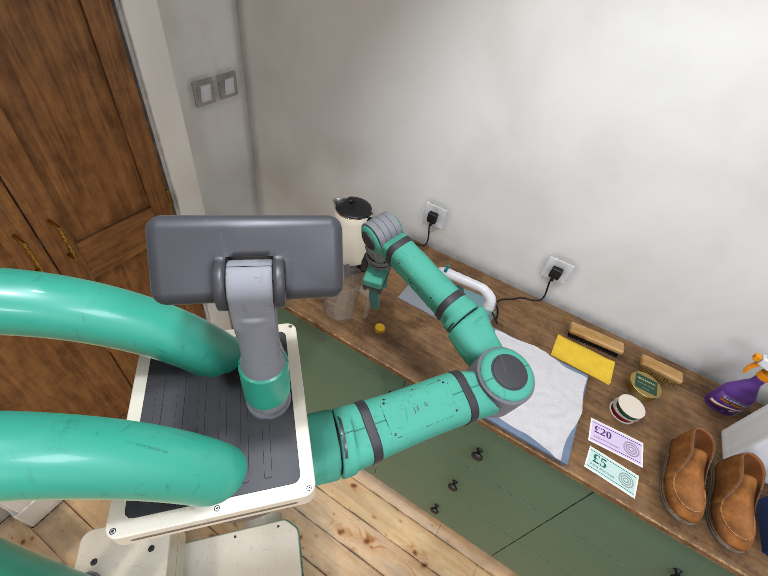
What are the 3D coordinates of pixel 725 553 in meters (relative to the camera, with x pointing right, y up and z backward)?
(0.771, -0.600, -0.886)

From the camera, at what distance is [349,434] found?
564mm

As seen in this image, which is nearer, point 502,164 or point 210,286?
point 210,286

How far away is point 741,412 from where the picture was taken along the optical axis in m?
1.165

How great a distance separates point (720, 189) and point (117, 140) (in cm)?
160.1

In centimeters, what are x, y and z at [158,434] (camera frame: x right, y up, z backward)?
(-18.9, -12.3, -32.9)

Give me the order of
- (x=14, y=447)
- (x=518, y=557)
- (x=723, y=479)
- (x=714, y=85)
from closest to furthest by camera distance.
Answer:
1. (x=14, y=447)
2. (x=714, y=85)
3. (x=723, y=479)
4. (x=518, y=557)

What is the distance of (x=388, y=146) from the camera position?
53.93 inches

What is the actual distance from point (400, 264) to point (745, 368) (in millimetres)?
1015

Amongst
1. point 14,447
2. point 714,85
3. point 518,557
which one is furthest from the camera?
point 518,557

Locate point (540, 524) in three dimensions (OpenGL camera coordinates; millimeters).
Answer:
(486, -734, -1218)

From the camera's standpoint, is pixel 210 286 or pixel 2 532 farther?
pixel 2 532

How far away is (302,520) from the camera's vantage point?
1.603 m

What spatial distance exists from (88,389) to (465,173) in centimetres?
153.8

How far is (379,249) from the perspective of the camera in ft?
2.729

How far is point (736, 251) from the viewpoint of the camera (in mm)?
1019

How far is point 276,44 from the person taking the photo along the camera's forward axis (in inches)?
53.70

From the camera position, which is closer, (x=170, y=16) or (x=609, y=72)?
(x=609, y=72)

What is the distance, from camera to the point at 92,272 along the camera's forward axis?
122.1cm

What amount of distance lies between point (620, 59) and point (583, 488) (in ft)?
3.435

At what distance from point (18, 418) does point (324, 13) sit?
133.1cm

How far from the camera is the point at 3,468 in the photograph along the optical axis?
0.257 meters

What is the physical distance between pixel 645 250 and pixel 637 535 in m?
0.757
